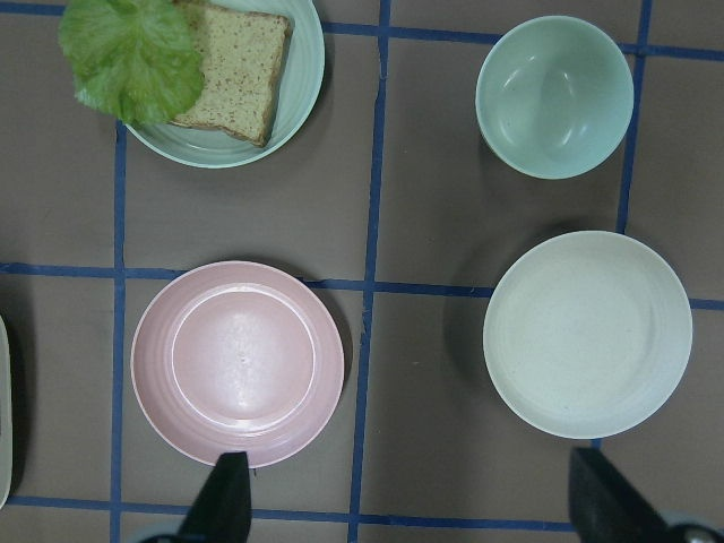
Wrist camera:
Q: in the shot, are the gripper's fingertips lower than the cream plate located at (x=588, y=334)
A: yes
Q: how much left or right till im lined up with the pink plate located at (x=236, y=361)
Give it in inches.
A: 5.6in left
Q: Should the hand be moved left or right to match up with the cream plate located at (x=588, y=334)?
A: right
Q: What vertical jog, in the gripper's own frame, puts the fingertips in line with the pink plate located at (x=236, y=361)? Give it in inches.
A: 2.8in down
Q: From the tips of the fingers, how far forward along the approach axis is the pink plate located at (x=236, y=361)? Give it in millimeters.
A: ~354mm
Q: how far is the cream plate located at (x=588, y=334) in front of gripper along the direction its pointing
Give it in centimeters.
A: ~35.6cm
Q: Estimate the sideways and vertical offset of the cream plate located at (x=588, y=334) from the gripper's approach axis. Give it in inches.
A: 8.1in right, 1.7in down
